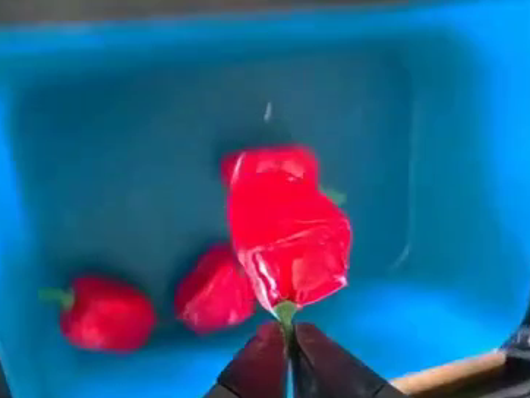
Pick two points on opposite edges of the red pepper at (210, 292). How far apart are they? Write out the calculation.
True size ~ 2.8 cm
Opposite edges: (196, 265), (227, 326)
Apparent size = sqrt((227 - 196)**2 + (326 - 265)**2) = 68 px
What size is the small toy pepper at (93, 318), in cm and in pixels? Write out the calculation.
True size ~ 3.5 cm
Opposite edges: (61, 332), (147, 297)
Apparent size = sqrt((147 - 61)**2 + (332 - 297)**2) = 93 px
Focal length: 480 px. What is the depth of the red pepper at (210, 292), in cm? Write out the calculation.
Depth = focal length * true size / apparent size = 480 * 2.8 / 68 = 19.8 cm
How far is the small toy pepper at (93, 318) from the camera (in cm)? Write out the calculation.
Depth = focal length * true size / apparent size = 480 * 3.5 / 93 = 18.1 cm
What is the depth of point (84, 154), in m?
0.181
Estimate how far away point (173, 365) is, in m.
0.193
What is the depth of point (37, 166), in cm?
17.7
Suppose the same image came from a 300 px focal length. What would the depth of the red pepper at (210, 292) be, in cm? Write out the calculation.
Depth = focal length * true size / apparent size = 300 * 2.8 / 68 = 12.4 cm
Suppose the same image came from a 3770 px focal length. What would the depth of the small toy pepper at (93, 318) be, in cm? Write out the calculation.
Depth = focal length * true size / apparent size = 3770 * 3.5 / 93 = 141.9 cm
